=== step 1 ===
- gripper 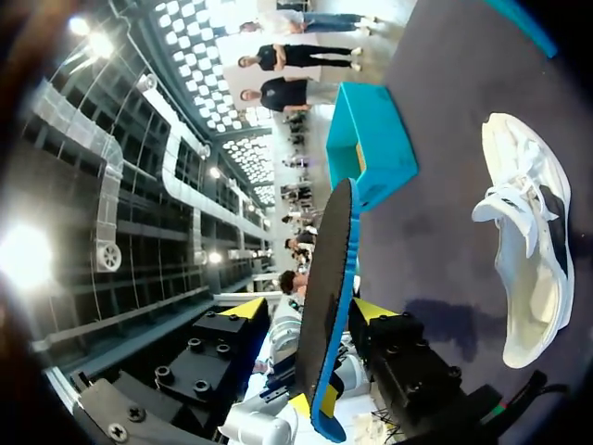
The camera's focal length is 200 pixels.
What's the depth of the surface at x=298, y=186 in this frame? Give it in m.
Looks like 6.75 m.

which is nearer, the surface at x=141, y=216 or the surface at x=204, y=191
Closer: the surface at x=141, y=216

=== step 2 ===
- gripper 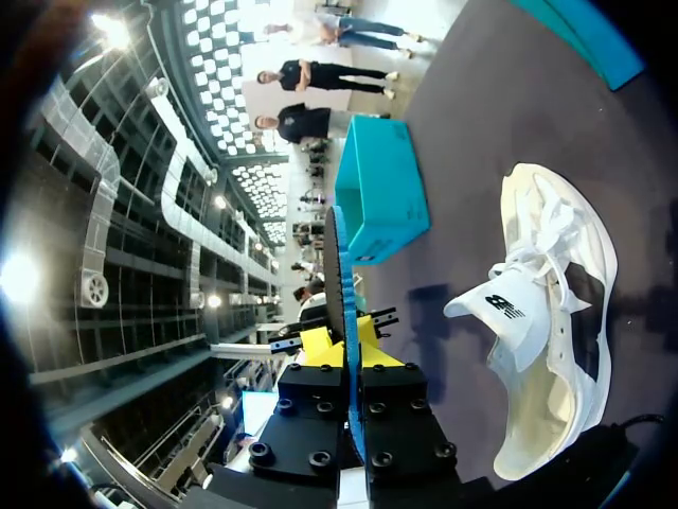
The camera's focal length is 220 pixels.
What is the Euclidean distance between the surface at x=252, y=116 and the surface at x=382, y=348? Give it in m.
Roughly 6.29 m in a straight line.

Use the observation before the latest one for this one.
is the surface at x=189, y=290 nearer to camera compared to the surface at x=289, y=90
No.

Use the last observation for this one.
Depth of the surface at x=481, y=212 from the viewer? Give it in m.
Somewhere near 0.28 m.

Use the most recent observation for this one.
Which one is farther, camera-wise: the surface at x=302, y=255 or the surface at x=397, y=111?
The surface at x=302, y=255 is further away.

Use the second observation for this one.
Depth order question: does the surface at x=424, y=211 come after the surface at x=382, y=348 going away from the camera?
No.

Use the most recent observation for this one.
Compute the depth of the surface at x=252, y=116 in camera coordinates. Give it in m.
About 4.58 m.

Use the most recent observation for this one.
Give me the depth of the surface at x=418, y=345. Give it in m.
About 0.48 m from the camera.

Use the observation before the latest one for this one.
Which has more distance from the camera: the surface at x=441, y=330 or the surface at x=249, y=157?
The surface at x=249, y=157 lies farther out.

